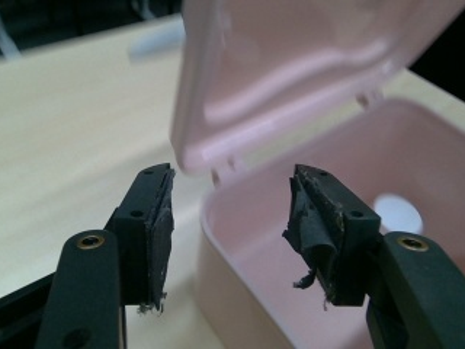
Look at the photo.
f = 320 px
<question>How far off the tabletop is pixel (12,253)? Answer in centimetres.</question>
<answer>Roughly 0.0 cm</answer>
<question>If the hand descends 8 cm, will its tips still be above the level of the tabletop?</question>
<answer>Yep</answer>
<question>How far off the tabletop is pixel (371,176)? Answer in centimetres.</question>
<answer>Roughly 4.2 cm</answer>
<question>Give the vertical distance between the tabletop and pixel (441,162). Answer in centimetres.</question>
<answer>Roughly 9.6 cm</answer>
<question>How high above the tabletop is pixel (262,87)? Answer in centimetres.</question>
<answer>Roughly 16.0 cm</answer>
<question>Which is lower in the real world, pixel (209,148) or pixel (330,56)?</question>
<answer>Pixel (209,148)</answer>
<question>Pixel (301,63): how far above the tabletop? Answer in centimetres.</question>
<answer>Roughly 16.7 cm</answer>
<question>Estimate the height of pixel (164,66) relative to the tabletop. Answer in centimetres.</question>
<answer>Roughly 0.0 cm</answer>
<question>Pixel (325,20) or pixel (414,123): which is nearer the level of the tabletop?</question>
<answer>Pixel (414,123)</answer>
